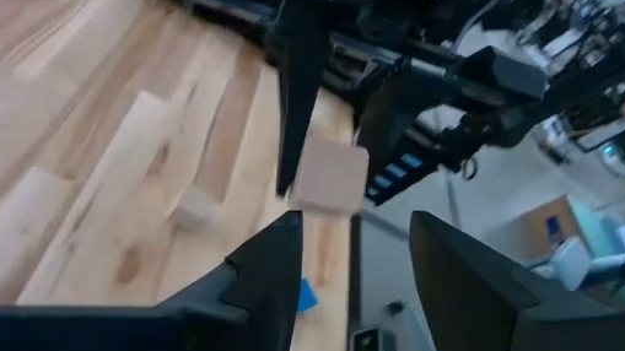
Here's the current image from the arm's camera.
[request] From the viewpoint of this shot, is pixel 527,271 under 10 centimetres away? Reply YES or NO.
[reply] YES
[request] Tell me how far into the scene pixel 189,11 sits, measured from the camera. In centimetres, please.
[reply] Close to 57.8 centimetres.
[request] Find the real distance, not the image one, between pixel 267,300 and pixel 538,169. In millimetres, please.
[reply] 4124 millimetres
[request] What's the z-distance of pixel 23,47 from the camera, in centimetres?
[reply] It's roughly 40.1 centimetres from the lens.
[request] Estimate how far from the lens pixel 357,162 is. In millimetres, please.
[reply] Maybe 180 millimetres.
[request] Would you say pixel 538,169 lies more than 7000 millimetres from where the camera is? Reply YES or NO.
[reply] NO
